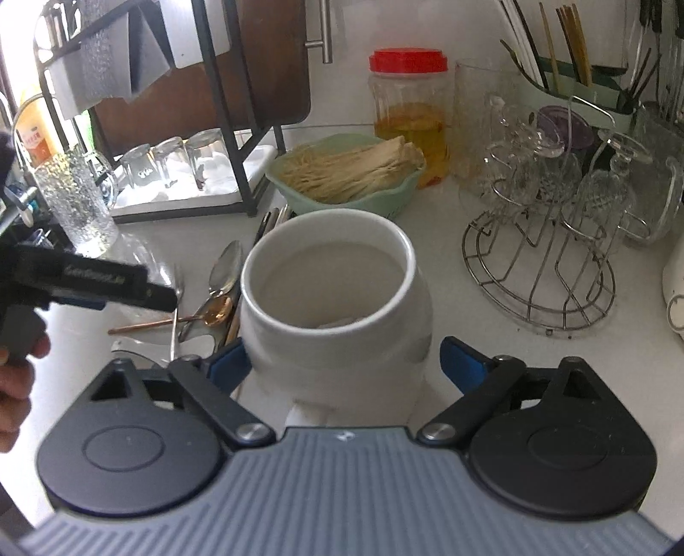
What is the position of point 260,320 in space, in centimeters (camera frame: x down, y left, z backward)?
(1.8, 2.7, -9.5)

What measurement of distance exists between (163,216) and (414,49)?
1.265ft

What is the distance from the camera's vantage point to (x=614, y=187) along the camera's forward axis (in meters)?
0.20

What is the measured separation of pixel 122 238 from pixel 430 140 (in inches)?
16.93

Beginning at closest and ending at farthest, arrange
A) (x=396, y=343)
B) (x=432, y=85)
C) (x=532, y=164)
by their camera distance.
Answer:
1. (x=396, y=343)
2. (x=532, y=164)
3. (x=432, y=85)

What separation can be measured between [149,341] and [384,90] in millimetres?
353

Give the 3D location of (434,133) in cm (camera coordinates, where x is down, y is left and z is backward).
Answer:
(-15.0, -10.2, -33.5)

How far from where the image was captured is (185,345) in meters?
0.23

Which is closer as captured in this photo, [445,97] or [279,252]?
[279,252]

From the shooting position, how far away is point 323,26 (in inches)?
11.55

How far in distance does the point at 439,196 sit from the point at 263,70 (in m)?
0.26

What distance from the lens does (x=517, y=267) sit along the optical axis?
263 mm

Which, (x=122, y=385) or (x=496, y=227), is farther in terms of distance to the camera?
(x=496, y=227)

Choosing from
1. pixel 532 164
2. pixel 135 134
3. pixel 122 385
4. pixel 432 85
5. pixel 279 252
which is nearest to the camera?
pixel 122 385

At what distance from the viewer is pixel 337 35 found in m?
0.33

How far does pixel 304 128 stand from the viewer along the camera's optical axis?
45.2 centimetres

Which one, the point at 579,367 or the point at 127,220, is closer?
the point at 579,367

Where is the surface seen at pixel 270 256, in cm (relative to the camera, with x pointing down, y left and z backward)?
(-0.3, 3.0, -12.2)

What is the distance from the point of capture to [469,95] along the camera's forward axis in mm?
315

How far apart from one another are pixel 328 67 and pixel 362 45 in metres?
0.06

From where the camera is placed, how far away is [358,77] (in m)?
0.38

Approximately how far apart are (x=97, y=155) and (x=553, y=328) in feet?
1.89

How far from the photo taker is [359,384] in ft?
0.33
